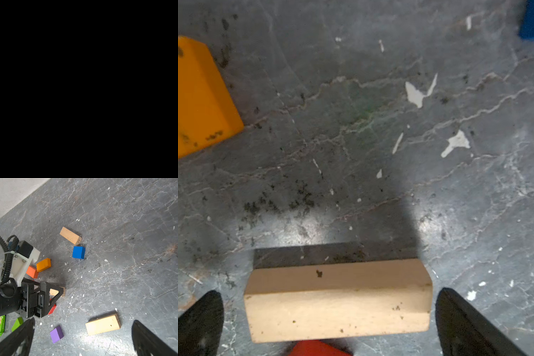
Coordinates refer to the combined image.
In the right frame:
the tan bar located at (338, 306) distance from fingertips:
0.5 centimeters.
